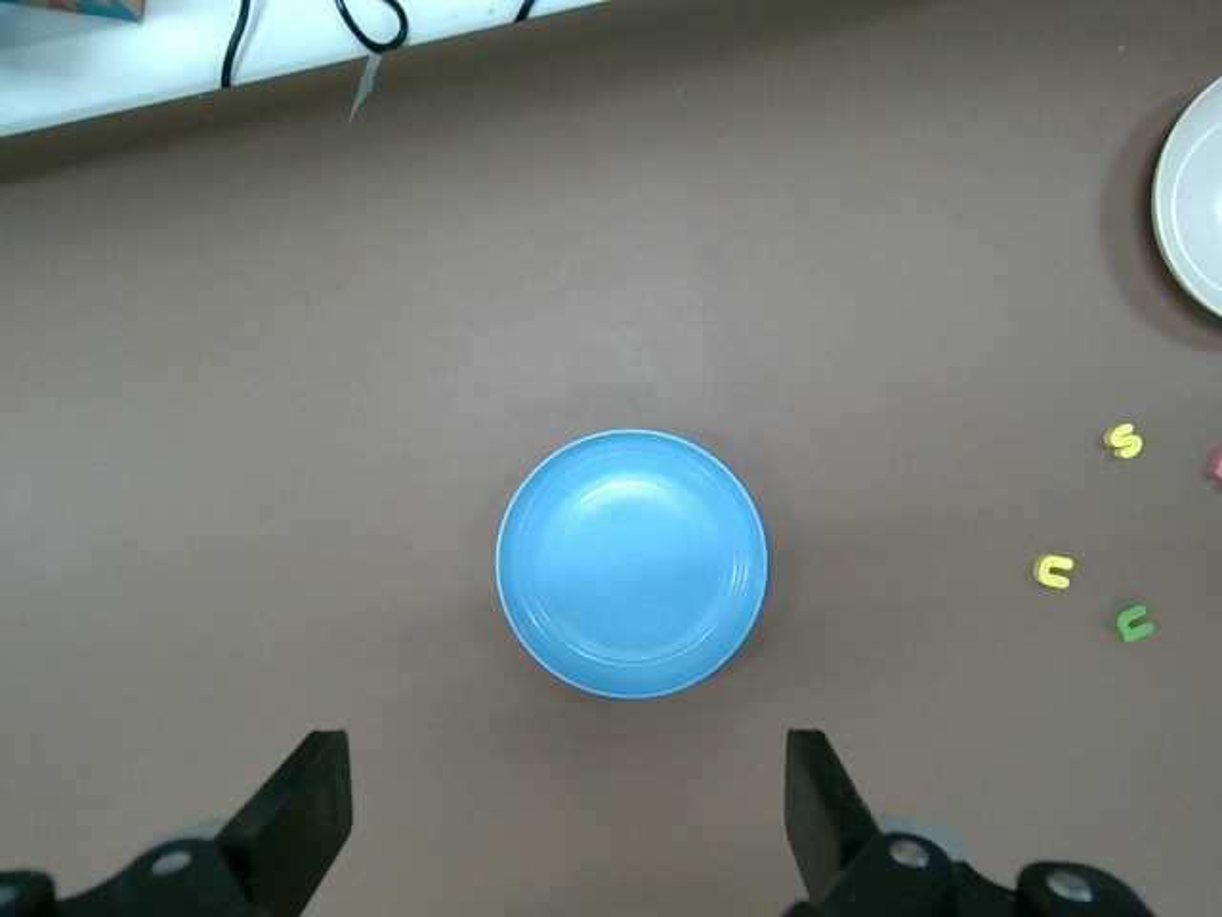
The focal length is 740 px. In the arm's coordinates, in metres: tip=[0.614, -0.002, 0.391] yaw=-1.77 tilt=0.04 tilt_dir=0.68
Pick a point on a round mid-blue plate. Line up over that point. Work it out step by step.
Round mid-blue plate: at (631, 545)
Going straight down, the gripper lands at: (621, 517)
Error right in the image ≈ 0.007 m
Error up in the image ≈ -0.021 m
Image right, in the arm's axes = (cos(yaw), sin(yaw)) = (cos(-1.77), sin(-1.77)) = (-0.198, -0.980)
Image up, in the arm's axes = (-sin(yaw), cos(yaw)) = (0.980, -0.198)
Move = error right × image right + error up × image up = 0.007 × (-0.198, -0.980) + (-0.021) × (0.980, -0.198) = (-0.022, -0.003) m
Goal = tip + move = (0.614, -0.002) + (-0.022, -0.003) = (0.592, -0.005) m
Distance to move = √((-0.022)² + (-0.003)²) = 0.022 m
Lined up already (within 0.02 m)? 0.022 ≥ 0.02, so no
